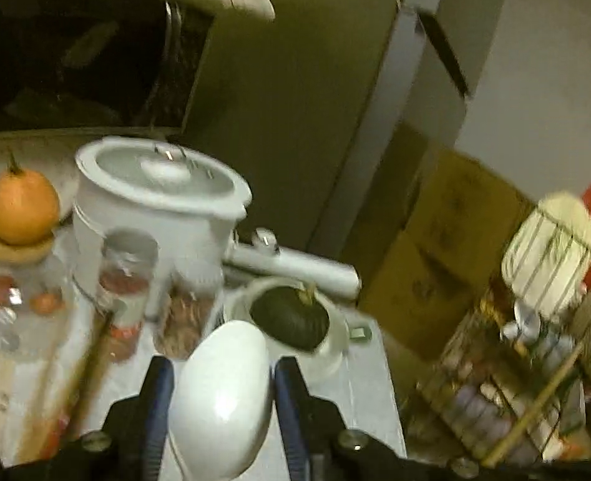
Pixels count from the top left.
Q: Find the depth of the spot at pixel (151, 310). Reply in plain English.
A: The camera is separated from the spot at pixel (151, 310) by 45.1 centimeters.
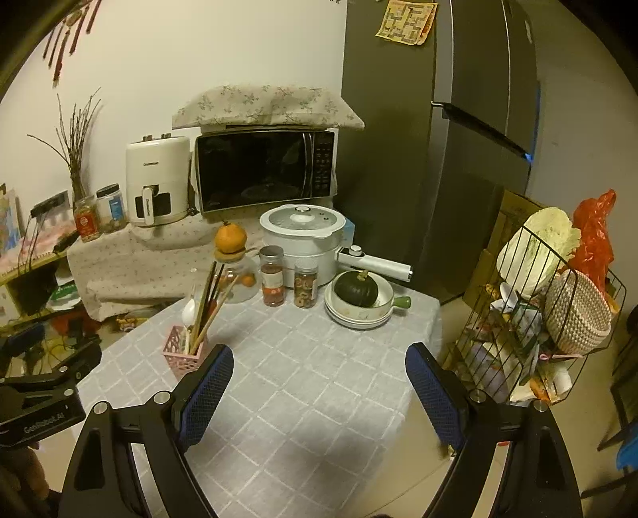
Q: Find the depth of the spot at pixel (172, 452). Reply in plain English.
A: The camera is separated from the spot at pixel (172, 452) by 4.7 centimeters.
